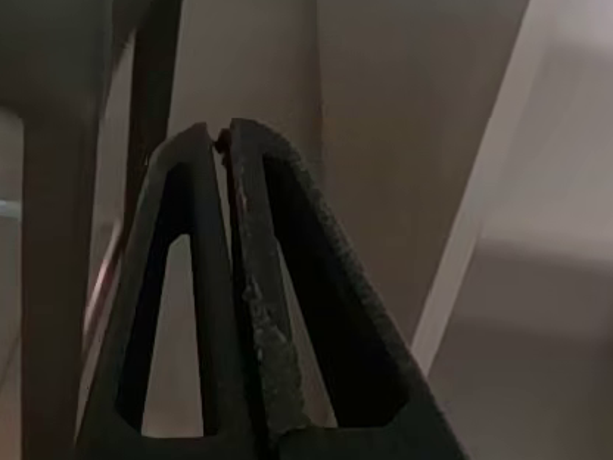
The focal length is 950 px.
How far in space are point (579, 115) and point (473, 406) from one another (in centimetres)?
34.3

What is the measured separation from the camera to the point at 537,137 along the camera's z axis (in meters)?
0.757

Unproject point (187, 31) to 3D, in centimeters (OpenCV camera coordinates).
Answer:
(-24.2, -40.4, 190.7)

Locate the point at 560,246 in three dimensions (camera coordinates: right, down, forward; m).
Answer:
(0.158, 0.009, 0.640)

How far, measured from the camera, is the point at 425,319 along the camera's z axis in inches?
26.79

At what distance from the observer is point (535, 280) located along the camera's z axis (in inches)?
43.46

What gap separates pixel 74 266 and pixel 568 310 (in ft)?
2.300

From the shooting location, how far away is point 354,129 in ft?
3.830

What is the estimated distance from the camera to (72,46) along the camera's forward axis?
1.604 feet

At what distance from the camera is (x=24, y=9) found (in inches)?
18.66

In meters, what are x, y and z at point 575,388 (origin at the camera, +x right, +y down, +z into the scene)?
(0.277, 0.165, 1.067)

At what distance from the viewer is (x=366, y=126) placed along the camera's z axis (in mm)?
1089

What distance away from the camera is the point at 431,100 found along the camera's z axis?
76.6cm

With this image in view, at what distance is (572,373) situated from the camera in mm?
1091
